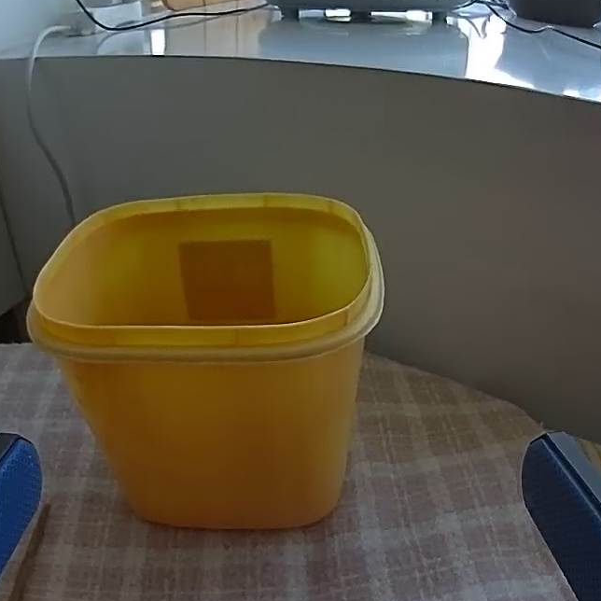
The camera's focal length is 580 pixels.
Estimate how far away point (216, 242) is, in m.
0.295
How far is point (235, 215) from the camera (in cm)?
28.8
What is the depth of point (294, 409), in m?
0.214
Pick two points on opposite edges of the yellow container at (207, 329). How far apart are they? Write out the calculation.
Actual size: about 16.6 cm
Edges: (205, 196), (205, 526)
Size in pixels = 526 - 196 = 330 px
